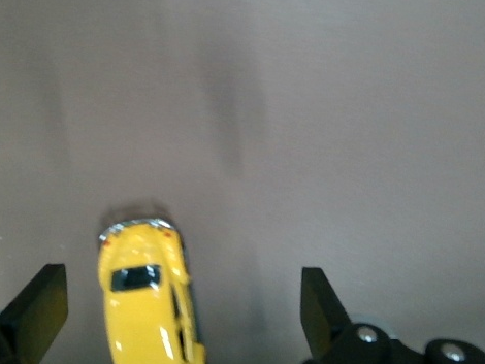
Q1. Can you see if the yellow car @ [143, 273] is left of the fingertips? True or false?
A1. true

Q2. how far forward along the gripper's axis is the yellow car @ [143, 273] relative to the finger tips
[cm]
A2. 3.6

